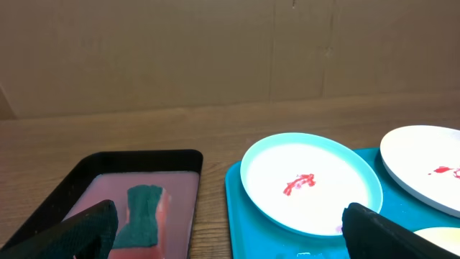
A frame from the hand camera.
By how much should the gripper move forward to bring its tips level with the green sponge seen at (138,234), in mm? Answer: Around 102 mm forward.
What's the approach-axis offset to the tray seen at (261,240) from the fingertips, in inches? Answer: 4.4 in in the pointing direction.
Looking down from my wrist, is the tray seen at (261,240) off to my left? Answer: no
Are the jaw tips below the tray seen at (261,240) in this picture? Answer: No.
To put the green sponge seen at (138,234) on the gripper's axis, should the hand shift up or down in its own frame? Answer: It's down.
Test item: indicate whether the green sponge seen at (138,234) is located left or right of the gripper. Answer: The answer is left.
